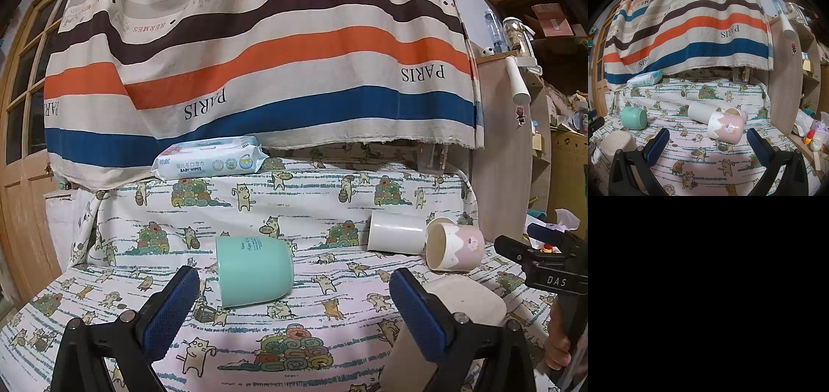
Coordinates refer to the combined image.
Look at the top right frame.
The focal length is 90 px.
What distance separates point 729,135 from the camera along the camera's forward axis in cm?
22.0

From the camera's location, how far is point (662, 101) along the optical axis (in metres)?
0.412

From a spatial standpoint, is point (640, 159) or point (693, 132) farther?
point (693, 132)

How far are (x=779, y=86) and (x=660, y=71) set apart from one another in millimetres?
611

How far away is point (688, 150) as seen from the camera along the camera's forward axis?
8.58 inches

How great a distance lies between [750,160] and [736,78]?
0.332 m

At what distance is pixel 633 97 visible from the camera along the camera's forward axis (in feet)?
1.280

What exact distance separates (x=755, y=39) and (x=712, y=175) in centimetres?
46.9

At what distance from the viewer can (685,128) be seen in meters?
0.325

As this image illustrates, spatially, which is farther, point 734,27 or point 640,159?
point 734,27

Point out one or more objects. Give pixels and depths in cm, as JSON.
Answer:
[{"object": "white cup", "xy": [703, 112], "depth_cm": 33.4}]

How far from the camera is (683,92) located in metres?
0.399

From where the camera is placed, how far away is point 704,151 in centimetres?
21.8

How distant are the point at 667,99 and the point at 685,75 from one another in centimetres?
20.1

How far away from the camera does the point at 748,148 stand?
22.7 centimetres

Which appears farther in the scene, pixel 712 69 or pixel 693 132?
pixel 712 69

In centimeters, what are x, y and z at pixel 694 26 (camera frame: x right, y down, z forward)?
(-5.8, -31.6, 29.6)

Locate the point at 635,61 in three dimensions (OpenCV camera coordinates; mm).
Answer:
(-457, -251, 401)
